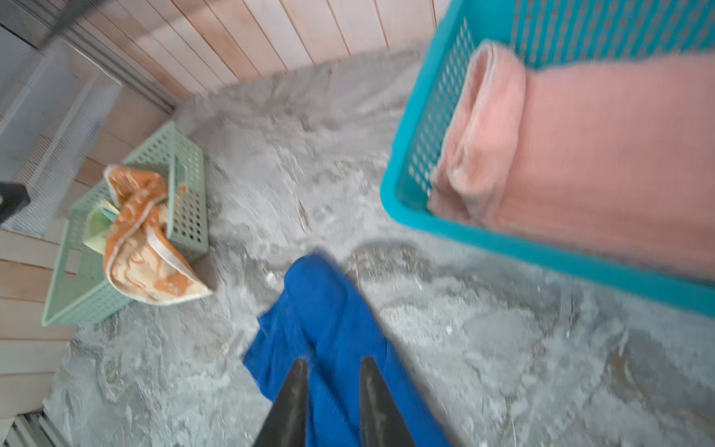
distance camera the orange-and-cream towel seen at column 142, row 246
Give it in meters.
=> 0.379 m.
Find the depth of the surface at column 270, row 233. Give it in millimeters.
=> 414 mm.
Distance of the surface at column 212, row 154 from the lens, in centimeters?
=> 54.2 cm.
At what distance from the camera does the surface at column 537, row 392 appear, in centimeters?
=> 24.6 cm.
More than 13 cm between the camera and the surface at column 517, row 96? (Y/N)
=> Y.
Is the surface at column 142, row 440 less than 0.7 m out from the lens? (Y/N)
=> Y.
